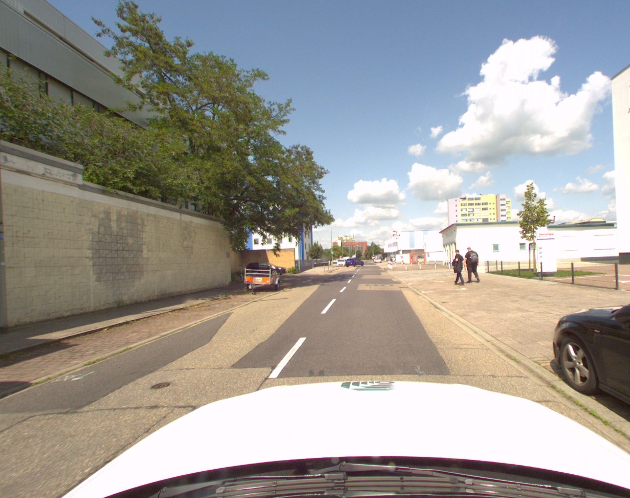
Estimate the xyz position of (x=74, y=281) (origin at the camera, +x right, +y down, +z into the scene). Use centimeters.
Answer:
(-693, 96, 1085)

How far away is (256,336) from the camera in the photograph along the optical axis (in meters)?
6.96

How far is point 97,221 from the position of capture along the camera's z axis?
11.8m

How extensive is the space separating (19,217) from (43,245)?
91 centimetres

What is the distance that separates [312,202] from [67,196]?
1204 centimetres

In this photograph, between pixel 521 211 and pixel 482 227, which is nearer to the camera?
pixel 521 211

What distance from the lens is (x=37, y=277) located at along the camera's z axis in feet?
32.2

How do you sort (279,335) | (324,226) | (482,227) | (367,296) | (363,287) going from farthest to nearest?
(482,227), (324,226), (363,287), (367,296), (279,335)

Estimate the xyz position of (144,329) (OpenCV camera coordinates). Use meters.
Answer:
(-4.29, 2.06, 9.17)

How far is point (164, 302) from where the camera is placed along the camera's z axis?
13872 millimetres

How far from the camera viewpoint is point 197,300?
15065 mm

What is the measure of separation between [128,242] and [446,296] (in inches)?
469

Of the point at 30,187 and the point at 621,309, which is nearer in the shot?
the point at 621,309

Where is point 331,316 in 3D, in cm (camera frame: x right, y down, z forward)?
(51, 177, 865)

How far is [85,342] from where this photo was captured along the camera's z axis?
807 cm

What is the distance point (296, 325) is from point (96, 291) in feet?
24.3

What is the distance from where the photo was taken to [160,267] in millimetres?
14696

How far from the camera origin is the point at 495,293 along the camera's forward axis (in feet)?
37.7

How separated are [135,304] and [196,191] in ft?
18.5

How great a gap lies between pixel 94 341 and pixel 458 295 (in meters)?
11.1

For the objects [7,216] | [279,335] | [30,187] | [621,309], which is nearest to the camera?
[621,309]

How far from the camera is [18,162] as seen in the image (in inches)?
371

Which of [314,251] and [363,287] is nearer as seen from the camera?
[363,287]
